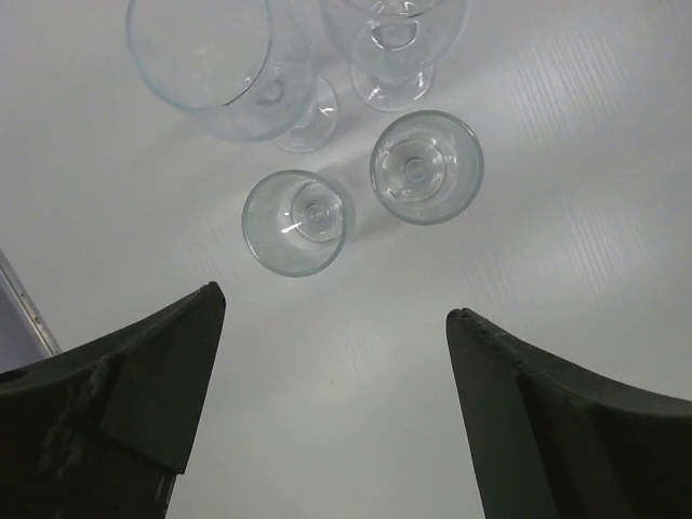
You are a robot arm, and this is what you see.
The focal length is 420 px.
Is point <444, 470> out past 0.79 meters from the camera?
Answer: no
Estimate the distance from the camera to point <268, 475>. Give it in meters.
Answer: 0.436 meters
What is the Euclidean distance between point <636, 61> and point <324, 35>? Give it in meters.
Answer: 0.249 meters
